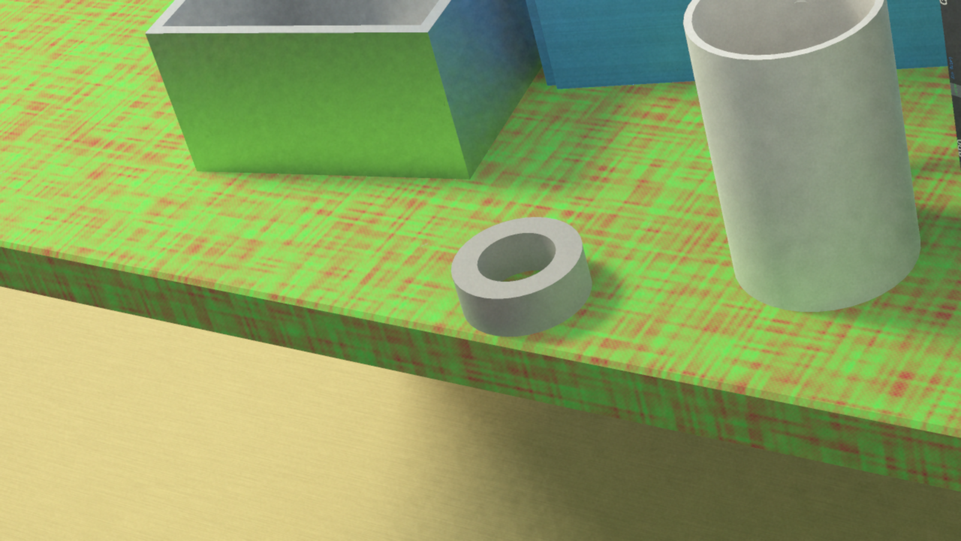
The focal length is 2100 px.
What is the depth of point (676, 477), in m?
1.782
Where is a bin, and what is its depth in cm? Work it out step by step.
Pixel: (344, 83)
Edge pixels: (166, 89), (526, 89)
Apparent size = 526 - 166 = 360 px
True size: about 16.4 cm
Depth = focal length * true size / apparent size = 2100 * 16.4 / 360 = 95.7 cm
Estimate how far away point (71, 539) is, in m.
1.906
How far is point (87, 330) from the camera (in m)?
2.174
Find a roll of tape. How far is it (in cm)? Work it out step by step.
Pixel: (527, 295)
Edge pixels: (457, 293), (586, 260)
Apparent size = sqrt((586 - 457)^2 + (293 - 260)^2) = 133 px
True size: about 5.2 cm
Depth = focal length * true size / apparent size = 2100 * 5.2 / 133 = 82.1 cm
